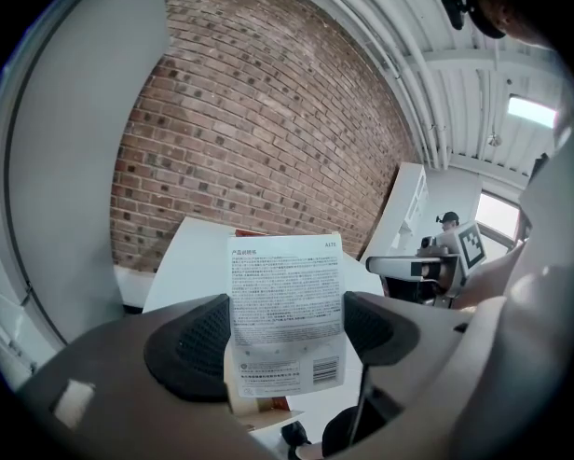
1. Which has the lower depth value, the small box at pixel (285, 300) or point (224, 195)?
The small box at pixel (285, 300).
2. Which has the lower depth value, point (299, 301) or point (299, 187)?
Point (299, 301).
3. Which has the lower depth value, point (360, 319) or point (246, 104)?
Point (360, 319).
4. Which has the lower depth value, point (385, 188) or point (196, 319)?
Point (196, 319).
5. Q: distance between point (224, 195) and the small box at pixel (285, 300)?
Around 28.3 in.
6. How much is the distance from point (246, 104) to point (299, 301)?
Around 33.1 in.
